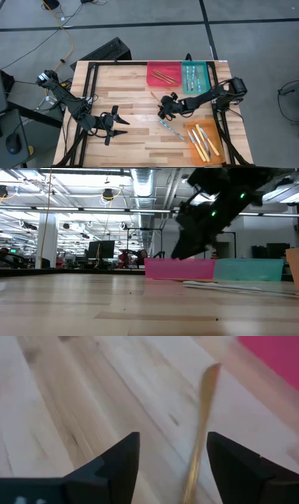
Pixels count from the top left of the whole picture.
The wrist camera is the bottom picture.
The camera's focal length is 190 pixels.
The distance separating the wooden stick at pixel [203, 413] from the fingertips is 7.9 cm.
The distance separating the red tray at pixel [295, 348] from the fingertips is 20.4 cm.
